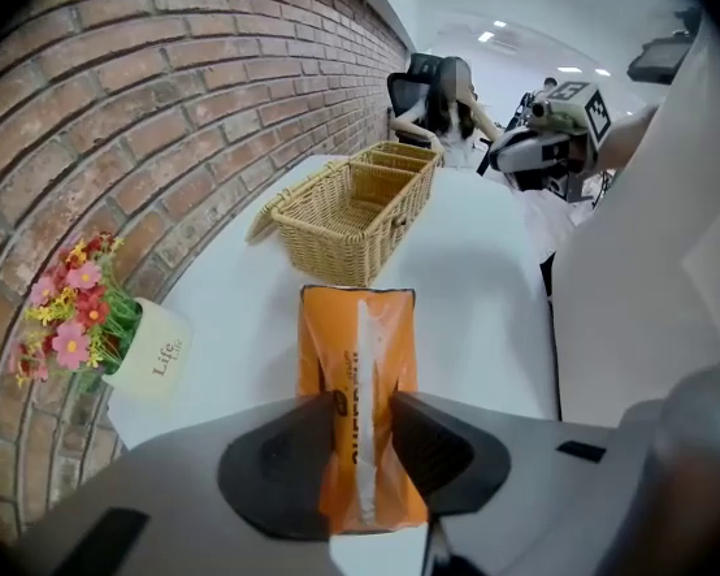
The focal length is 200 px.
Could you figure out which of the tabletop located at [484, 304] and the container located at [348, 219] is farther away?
the container
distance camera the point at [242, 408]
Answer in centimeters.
16.9 cm
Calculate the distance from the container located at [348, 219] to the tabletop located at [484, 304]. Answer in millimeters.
252 mm
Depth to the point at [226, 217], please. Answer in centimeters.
36.5 cm
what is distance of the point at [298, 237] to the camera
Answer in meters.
0.218 m
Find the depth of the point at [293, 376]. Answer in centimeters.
19.1 cm
